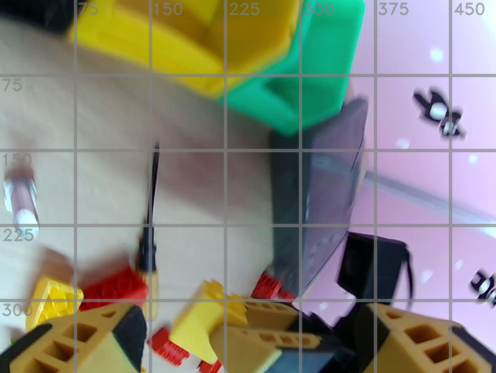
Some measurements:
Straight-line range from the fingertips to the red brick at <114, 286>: sixteen centimetres.
